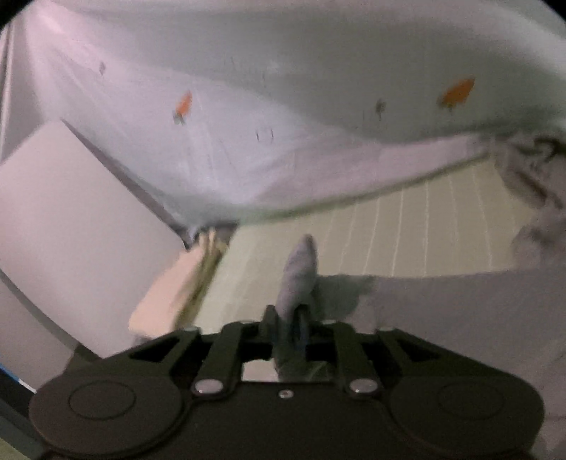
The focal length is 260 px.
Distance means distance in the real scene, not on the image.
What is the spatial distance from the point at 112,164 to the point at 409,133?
0.721m

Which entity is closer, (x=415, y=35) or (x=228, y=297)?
(x=415, y=35)

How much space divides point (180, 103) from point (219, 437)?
0.515m

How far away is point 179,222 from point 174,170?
0.170 m

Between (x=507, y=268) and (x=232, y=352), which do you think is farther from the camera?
(x=507, y=268)

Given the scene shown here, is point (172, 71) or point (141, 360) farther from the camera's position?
point (172, 71)

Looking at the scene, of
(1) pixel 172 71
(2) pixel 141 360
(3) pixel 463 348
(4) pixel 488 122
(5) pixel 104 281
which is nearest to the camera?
(2) pixel 141 360

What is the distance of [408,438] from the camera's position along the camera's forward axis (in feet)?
0.122

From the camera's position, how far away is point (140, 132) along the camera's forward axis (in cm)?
48.8

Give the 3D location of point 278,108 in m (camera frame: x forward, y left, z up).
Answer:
(0.383, 0.013, 0.217)

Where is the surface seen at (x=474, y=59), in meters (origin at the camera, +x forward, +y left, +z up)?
(0.199, -0.223, 0.222)

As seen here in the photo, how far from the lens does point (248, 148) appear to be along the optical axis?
456mm

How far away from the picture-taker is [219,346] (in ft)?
0.251

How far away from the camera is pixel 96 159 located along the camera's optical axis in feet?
1.975

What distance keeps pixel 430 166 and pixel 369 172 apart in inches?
4.03

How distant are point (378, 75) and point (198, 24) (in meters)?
0.276

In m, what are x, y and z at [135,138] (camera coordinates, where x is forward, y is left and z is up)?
(0.506, 0.348, 0.244)

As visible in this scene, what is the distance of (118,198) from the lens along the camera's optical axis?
64.0cm

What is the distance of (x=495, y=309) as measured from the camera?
18.0cm

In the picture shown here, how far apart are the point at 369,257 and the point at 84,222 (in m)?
0.700

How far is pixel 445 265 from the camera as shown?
265 mm

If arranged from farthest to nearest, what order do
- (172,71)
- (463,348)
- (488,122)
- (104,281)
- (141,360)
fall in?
(104,281), (172,71), (488,122), (463,348), (141,360)

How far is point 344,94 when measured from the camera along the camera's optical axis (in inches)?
12.90
